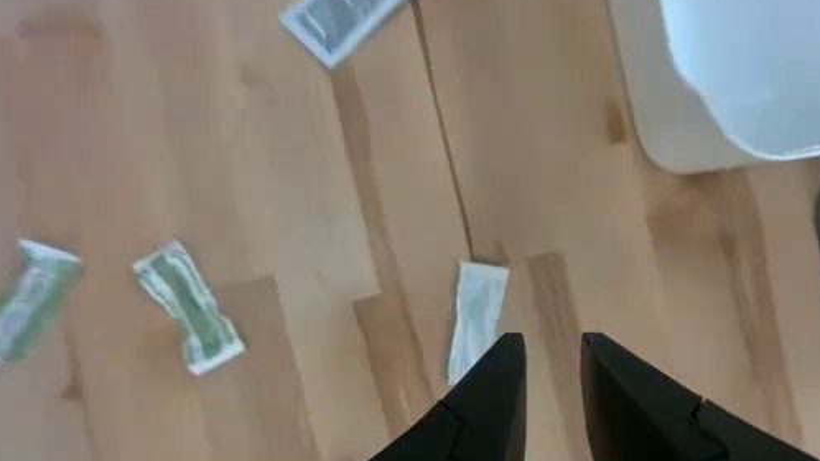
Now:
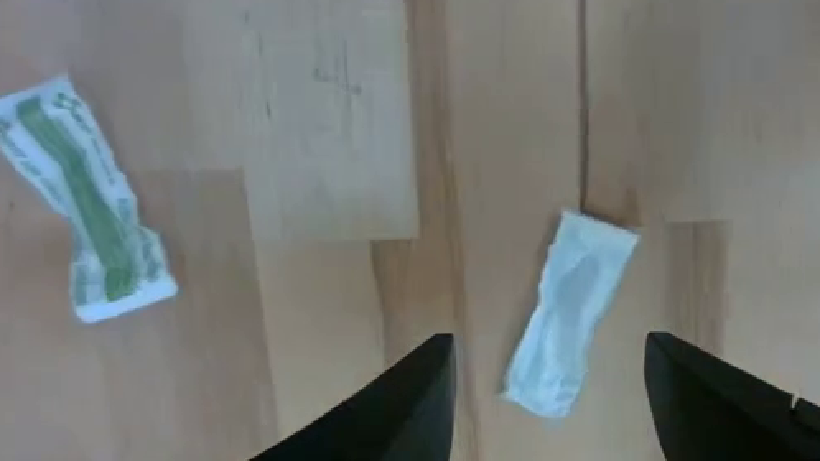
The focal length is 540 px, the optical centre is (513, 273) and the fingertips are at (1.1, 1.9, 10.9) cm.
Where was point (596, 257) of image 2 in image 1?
[487, 285]
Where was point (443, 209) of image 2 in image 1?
[391, 275]
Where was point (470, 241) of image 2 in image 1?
[410, 290]
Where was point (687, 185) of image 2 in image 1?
[532, 233]
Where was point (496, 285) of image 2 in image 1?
[430, 313]
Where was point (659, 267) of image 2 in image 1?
[527, 284]
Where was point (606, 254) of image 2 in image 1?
[492, 282]
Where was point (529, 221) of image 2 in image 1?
[442, 272]
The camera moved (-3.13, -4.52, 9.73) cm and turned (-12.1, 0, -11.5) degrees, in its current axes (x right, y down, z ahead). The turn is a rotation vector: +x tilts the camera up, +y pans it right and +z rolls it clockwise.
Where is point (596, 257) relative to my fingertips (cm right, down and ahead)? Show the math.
Same point in image 1: (487, 285)
Lens distortion: small
With the camera's turn undone = (487, 285) rotated by (12.1, 0, 11.5) degrees = (496, 165)
Disparity in x = 496 - 596 = -100 px
Pixels from centre = 496 - 513 = -17 px
Depth = (focal length * move right - pixels from centre * move ahead) / disparity = (540 * (-3.13) - (-17) * 9.73) / (-100) = (-1690.2 - (-165.41)) / (-100) = -1524.79 / (-100) = 15.2 cm
Right of the camera = (x - centre x) * depth / focal length = (596 - 513) * 15.2 / 540 = 2.3 cm
Down from the camera = (y - centre y) * depth / focal length = (257 - 273) * 15.2 / 540 = -0.5 cm
From the fingertips = (right, down, depth) - fingertips = (2.3, -0.5, 15.2) - (1.1, 1.9, 10.9) = (1.2, -2.4, 4.3) cm
Between the fingers? no
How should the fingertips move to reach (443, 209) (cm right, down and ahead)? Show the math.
Same point in image 1: (391, 275)
Lens distortion: small
With the camera's turn undone = (391, 275) rotated by (12.1, 0, 11.5) degrees = (401, 135)
Disparity in y = 135 - 209 = -74 px
Pixels from centre = 135 - 273 = -138 px
Depth = (focal length * move down - pixels from centre * move ahead) / disparity = (540 * (-4.52) - (-138) * 9.73) / (-74) = (-2440.8 - (-1342.74)) / (-74) = -1098.06 / (-74) = 14.8 cm
Right of the camera = (x - centre x) * depth / focal length = (443 - 513) * 14.8 / 540 = -1.9 cm
Down from the camera = (y - centre y) * depth / focal length = (209 - 273) * 14.8 / 540 = -1.8 cm
From the fingertips = (right, down, depth) - fingertips = (-1.9, -1.8, 14.8) - (1.1, 1.9, 10.9) = (-3.0, -3.7, 3.9) cm
Between the fingers? no
